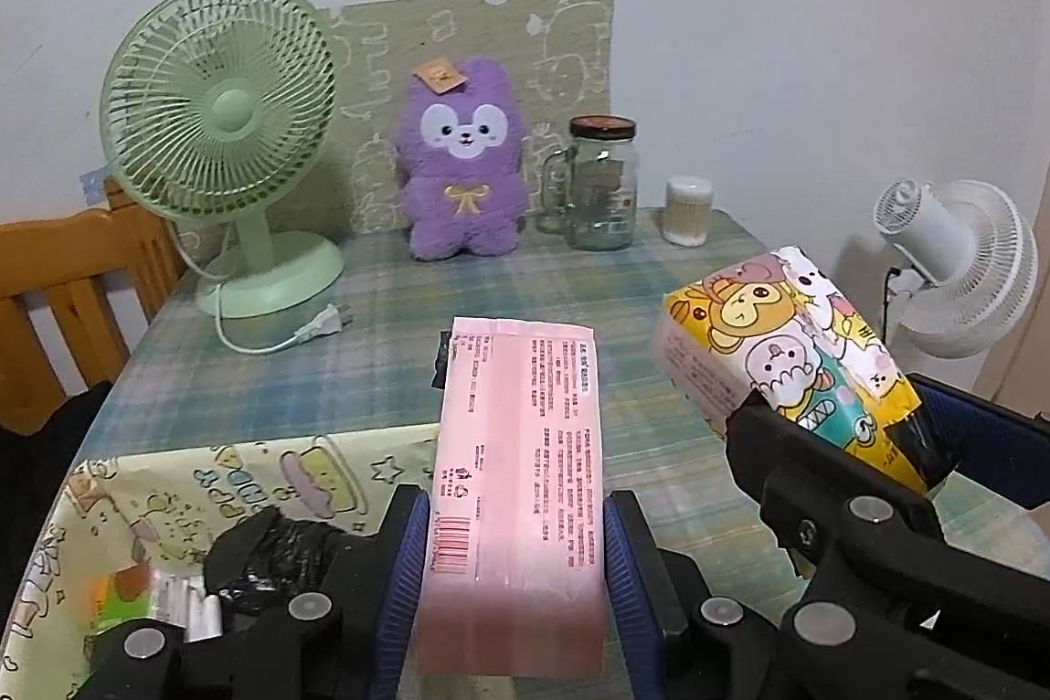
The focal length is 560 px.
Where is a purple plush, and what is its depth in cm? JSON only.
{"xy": [462, 162], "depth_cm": 56.1}
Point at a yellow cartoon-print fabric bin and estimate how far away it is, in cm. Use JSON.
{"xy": [248, 486], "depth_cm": 23.8}
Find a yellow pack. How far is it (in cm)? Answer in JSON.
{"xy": [786, 367], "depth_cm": 11.1}
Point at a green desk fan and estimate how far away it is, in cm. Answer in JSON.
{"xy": [225, 148], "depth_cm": 39.5}
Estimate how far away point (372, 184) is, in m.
0.65
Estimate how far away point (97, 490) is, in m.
0.22
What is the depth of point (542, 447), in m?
0.13
